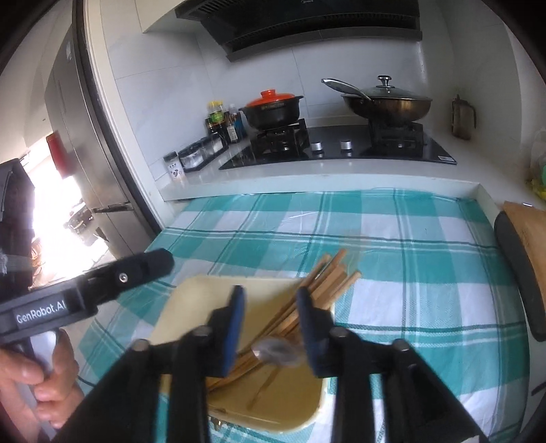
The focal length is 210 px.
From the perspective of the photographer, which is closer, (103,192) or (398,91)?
(398,91)

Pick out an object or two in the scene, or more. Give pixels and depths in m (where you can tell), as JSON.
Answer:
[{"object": "chopsticks", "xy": [336, 276], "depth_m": 0.152}, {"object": "lidded wok", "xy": [387, 102], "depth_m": 0.416}, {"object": "orange lid", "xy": [271, 99], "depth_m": 0.606}, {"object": "blurred metal spoon", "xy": [276, 349]}]

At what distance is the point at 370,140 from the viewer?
1.899ft

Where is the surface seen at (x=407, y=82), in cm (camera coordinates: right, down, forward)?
(59.9, -66.8, 57.3)

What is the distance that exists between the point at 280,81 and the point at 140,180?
76.1cm

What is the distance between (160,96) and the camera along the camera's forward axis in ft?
2.091

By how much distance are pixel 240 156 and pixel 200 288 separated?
0.628m

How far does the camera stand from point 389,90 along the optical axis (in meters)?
0.448

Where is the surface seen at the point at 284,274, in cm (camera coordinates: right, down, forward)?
(2.4, 6.4, 34.1)

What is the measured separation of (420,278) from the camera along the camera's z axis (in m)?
0.255

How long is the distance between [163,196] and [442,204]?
891 millimetres

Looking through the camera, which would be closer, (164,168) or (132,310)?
(132,310)

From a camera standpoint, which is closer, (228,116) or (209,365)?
(209,365)

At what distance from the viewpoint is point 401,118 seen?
44.8 cm

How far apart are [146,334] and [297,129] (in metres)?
0.773

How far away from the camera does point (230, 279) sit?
198 millimetres

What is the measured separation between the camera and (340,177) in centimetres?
45.6

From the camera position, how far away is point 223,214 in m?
0.545
